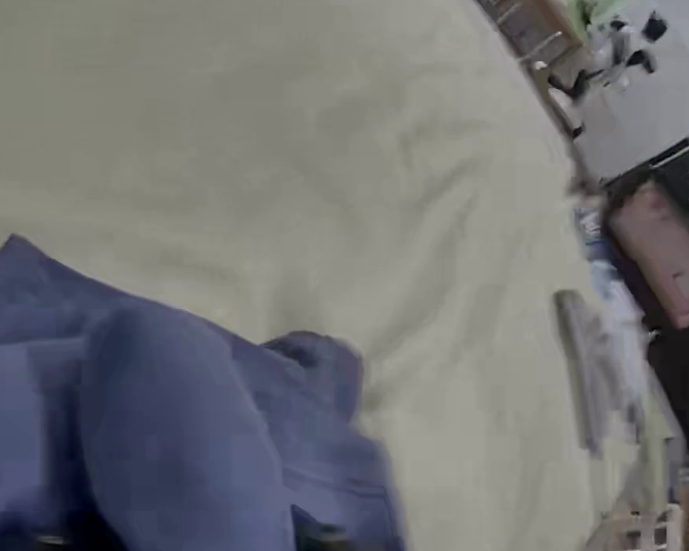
- Which is further into the scene, pixel (411,223) or pixel (262,313)? Reply in plain English.
- pixel (411,223)
- please estimate depth for pixel (390,386)
Reply in plain English.
- About 21.7 centimeters from the camera.
- Check whether the distance from the camera to pixel (206,182) is below 10 centimeters. Write 1 for yes and 0 for no.
- 0
- Say the depth of pixel (196,139). Reply in plain English.
- I'd say 18.8 centimeters.
